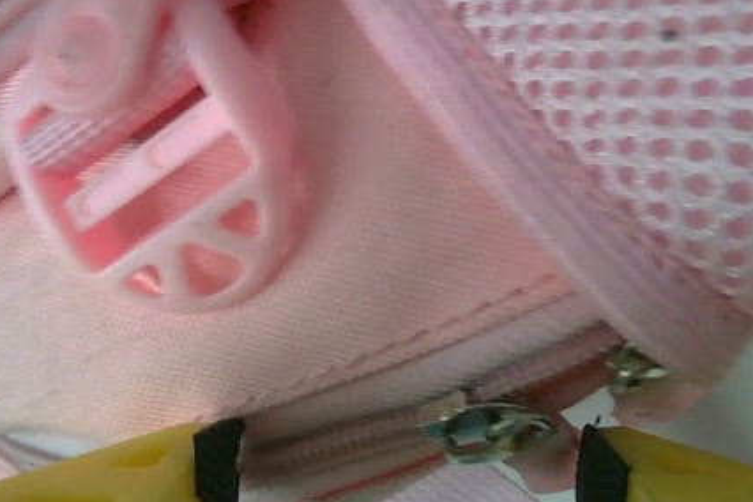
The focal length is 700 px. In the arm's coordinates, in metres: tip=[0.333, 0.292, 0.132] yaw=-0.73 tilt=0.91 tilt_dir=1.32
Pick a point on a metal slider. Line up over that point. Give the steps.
Metal slider: at (494, 423)
Spot straight below the gripper: (411, 456)
Offset right in the image ≈ 0.012 m
Offset up in the image ≈ 0.005 m
Image right, in the arm's axes = (cos(yaw), sin(yaw)) = (cos(-0.73), sin(-0.73)) = (0.745, -0.667)
Image up, in the arm's axes = (-sin(yaw), cos(yaw)) = (0.667, 0.745)
Move = offset right · image right + offset up · image up = 0.012 · (0.745, -0.667) + 0.005 · (0.667, 0.745) = (0.012, -0.004) m
Goal = tip + move = (0.333, 0.292) + (0.012, -0.004) = (0.345, 0.288) m
Length of the move = √(0.012² + (-0.004)²) = 0.013 m
Lined up before moving (within 0.02 m)? 0.013 < 0.02, so yes
